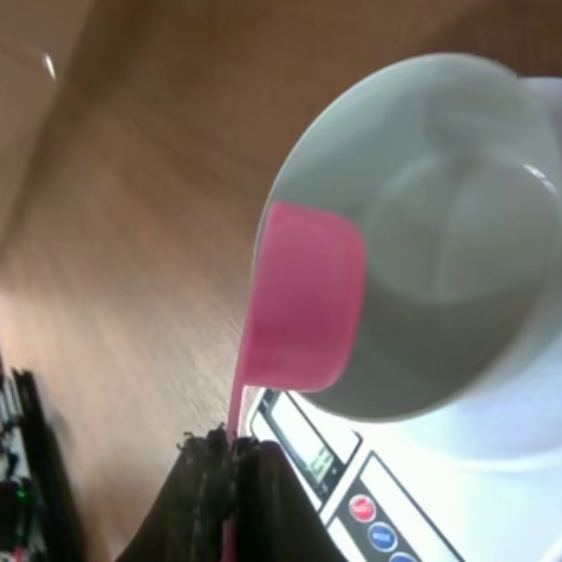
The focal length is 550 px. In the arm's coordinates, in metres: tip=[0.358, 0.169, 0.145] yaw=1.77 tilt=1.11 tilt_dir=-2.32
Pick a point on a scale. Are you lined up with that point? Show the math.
Scale: pixel (477, 487)
Spot straight below the gripper: (552, 480)
Error right in the image ≈ -0.027 m
Error up in the image ≈ -0.003 m
Image right, in the arm's axes = (cos(yaw), sin(yaw)) = (cos(1.77), sin(1.77)) = (-0.198, 0.980)
Image up, in the arm's axes = (-sin(yaw), cos(yaw)) = (-0.980, -0.198)
Move = error right × image right + error up × image up = -0.027 × (-0.198, 0.980) + (-0.003) × (-0.980, -0.198) = (0.008, -0.026) m
Goal = tip + move = (0.358, 0.169) + (0.008, -0.026) = (0.366, 0.143) m
Distance to move = √(0.008² + (-0.026)²) = 0.027 m
Lined up (within 0.02 m)? 0.027 ≥ 0.02, so no
